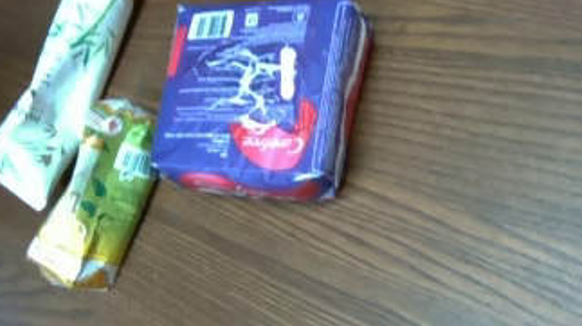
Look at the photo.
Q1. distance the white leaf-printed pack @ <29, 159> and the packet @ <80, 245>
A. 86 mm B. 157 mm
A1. A. 86 mm

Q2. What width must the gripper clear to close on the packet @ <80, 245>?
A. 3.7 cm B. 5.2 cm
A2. B. 5.2 cm

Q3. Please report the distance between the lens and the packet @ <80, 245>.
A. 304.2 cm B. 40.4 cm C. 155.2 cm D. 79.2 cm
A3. B. 40.4 cm

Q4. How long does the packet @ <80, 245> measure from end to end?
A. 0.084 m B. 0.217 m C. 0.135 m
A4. C. 0.135 m

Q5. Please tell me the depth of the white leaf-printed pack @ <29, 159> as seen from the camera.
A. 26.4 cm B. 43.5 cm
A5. B. 43.5 cm

